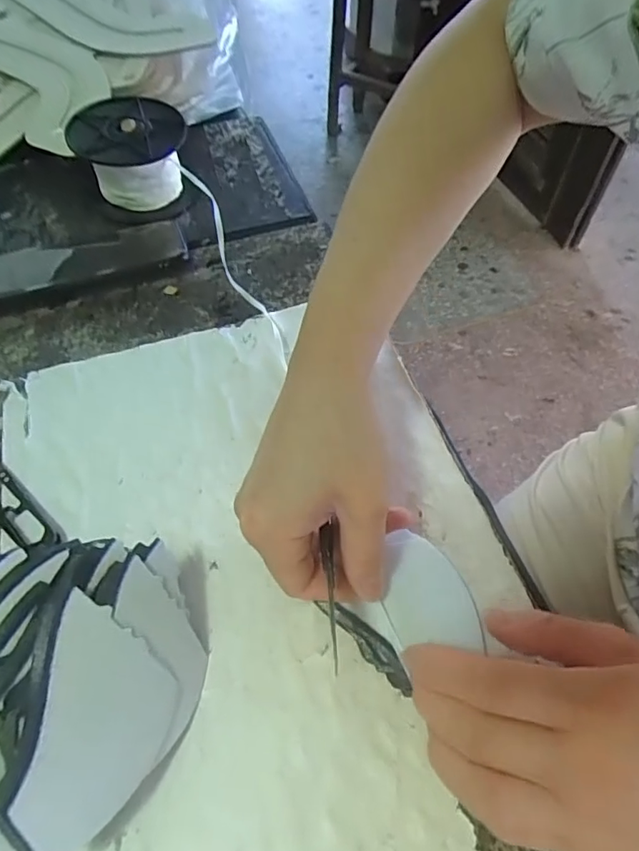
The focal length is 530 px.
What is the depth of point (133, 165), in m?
0.43
